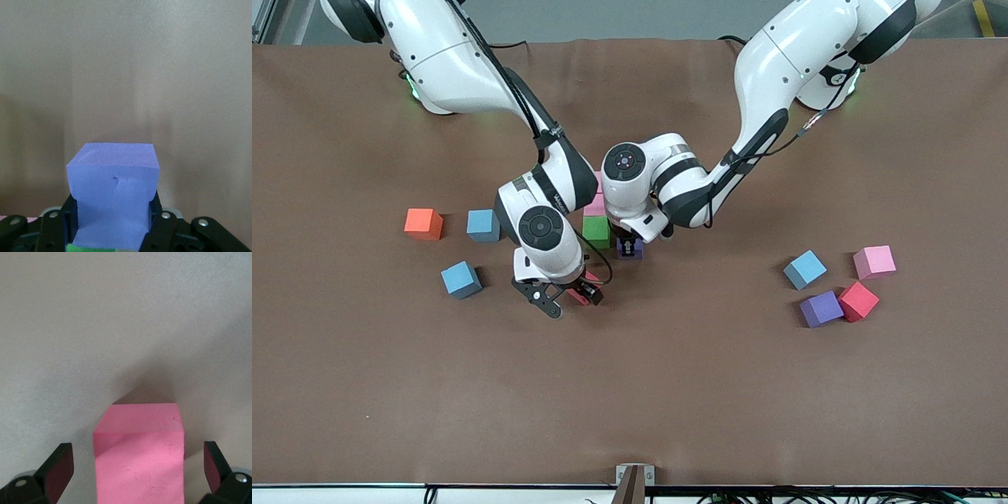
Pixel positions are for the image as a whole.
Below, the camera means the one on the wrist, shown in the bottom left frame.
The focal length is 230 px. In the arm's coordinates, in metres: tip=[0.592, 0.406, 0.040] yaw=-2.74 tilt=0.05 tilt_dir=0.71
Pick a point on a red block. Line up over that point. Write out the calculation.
Red block: pixel (139, 453)
Spot straight below the gripper: (138, 446)
Error right in the image ~ 0.002 m
Error up in the image ~ 0.003 m
Image right, in the arm's axes = (cos(yaw), sin(yaw)) = (cos(-2.74), sin(-2.74)) = (-0.920, -0.391)
Image up, in the arm's axes = (-sin(yaw), cos(yaw)) = (0.391, -0.920)
Move = error right * image right + error up * image up = 0.002 * (-0.920, -0.391) + 0.003 * (0.391, -0.920) = (-0.001, -0.004) m
New position = tip + move = (0.592, 0.406) + (-0.001, -0.004) = (0.591, 0.402) m
Length of the move = sqrt((-0.001)**2 + (-0.004)**2) = 0.004 m
Lined up to begin with (within 0.02 m)? 0.004 < 0.02, so yes
